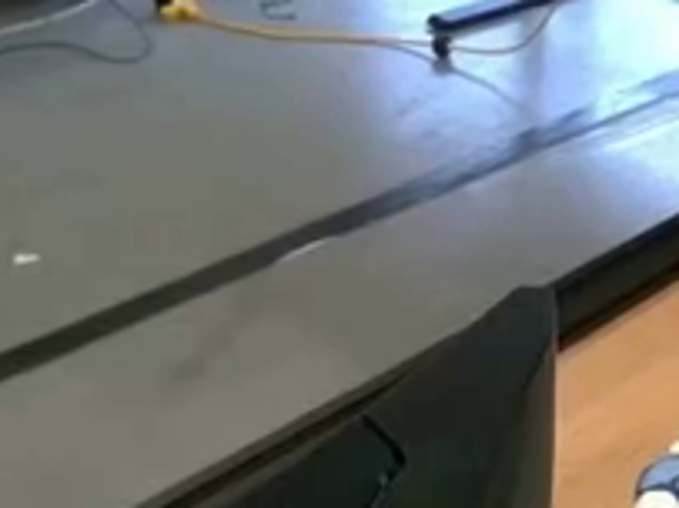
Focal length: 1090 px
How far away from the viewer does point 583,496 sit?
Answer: I'd estimate 1.3 ft.
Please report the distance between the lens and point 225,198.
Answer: It's about 7.4 ft away.
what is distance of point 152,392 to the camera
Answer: 5.8 ft.
